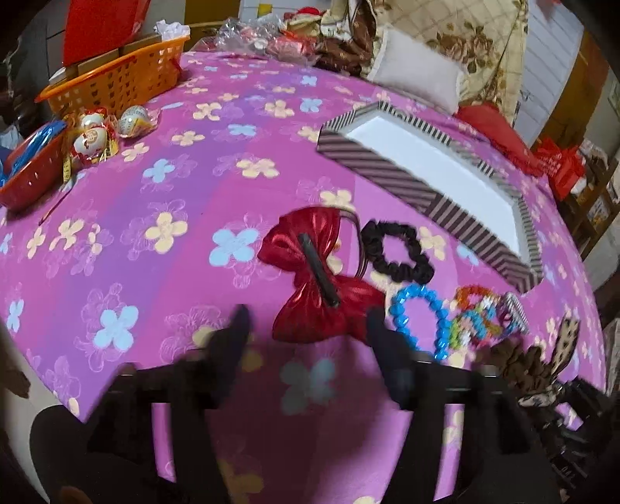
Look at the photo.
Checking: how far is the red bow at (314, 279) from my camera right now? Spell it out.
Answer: One hundred fifty-two millimetres.
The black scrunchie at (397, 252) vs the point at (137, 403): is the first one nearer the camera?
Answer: No.
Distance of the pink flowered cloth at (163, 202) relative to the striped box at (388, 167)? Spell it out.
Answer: Two hundred twenty-seven millimetres.
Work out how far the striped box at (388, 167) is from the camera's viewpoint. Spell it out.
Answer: Two hundred thirty millimetres.
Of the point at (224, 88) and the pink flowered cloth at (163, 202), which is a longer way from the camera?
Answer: The point at (224, 88).
